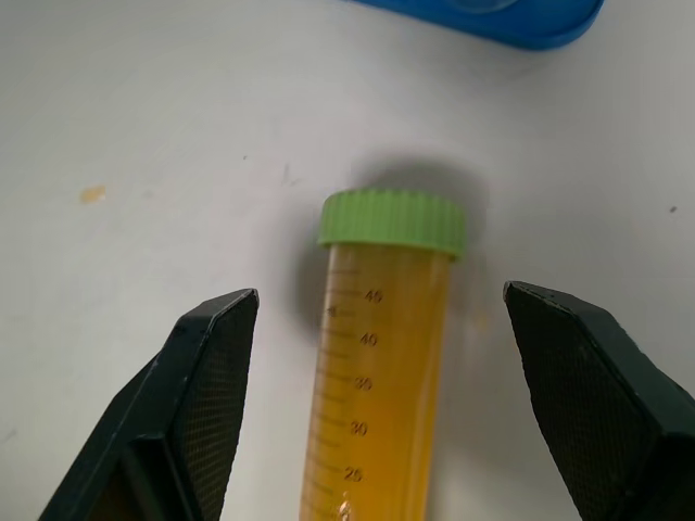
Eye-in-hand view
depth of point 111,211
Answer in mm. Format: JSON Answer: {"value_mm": 149}
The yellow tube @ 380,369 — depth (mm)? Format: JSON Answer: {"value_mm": 98}
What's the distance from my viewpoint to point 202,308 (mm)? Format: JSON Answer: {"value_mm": 82}
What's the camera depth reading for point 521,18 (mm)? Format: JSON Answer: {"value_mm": 126}
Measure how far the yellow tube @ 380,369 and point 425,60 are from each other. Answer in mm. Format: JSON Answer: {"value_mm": 95}
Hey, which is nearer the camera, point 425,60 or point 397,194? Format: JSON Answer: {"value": "point 397,194"}
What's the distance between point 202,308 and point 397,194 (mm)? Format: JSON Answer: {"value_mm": 50}
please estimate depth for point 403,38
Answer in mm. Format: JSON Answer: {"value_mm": 135}
